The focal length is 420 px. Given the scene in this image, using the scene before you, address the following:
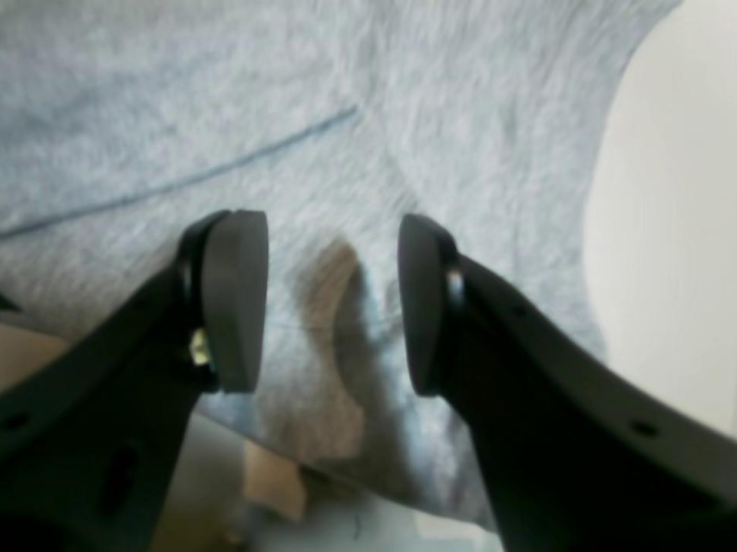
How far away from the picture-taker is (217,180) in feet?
0.45

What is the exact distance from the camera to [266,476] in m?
0.13

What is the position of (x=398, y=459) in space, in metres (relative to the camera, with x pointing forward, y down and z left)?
(0.143, 0.062, -0.010)

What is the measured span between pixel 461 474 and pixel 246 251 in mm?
109

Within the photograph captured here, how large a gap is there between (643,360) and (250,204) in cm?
15.7

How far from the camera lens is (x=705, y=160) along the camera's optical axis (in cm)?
18.4

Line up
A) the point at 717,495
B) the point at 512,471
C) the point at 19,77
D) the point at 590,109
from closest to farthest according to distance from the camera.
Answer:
the point at 717,495 → the point at 512,471 → the point at 19,77 → the point at 590,109

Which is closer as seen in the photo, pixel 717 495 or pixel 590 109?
pixel 717 495

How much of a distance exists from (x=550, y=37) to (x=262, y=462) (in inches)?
7.46

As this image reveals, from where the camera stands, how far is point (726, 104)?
0.620 feet

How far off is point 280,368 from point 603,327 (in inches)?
4.75

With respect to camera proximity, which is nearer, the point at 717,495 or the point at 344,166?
the point at 717,495

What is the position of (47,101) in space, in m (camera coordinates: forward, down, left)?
(0.112, -0.051, 0.093)

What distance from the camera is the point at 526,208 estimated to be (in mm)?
162

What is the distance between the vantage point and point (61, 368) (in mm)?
61

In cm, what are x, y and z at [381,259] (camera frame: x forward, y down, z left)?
(14.8, -0.6, -0.4)

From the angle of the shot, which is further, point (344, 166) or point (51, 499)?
point (344, 166)

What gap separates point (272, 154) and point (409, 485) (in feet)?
0.40

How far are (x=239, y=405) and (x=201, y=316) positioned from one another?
61 millimetres

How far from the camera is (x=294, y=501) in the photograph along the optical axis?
0.445 ft

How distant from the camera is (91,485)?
0.06 meters

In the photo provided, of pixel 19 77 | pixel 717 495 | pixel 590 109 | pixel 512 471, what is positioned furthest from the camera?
pixel 590 109

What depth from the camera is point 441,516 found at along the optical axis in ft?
0.48
